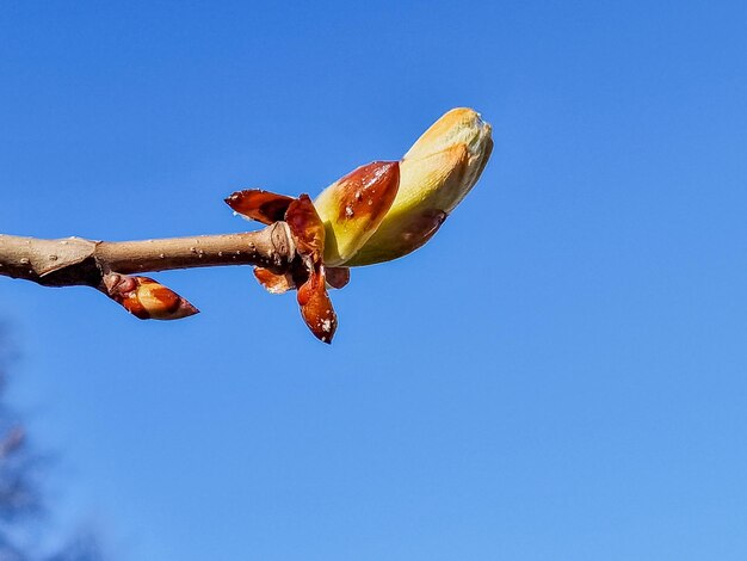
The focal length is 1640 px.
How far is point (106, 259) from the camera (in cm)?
26.2
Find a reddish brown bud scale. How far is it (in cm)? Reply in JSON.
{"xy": [356, 208], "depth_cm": 27.9}
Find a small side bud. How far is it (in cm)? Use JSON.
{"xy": [147, 297], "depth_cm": 26.2}
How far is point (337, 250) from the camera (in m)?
0.284
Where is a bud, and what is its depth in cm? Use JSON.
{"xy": [430, 185], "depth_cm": 28.1}
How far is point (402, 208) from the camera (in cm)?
28.4
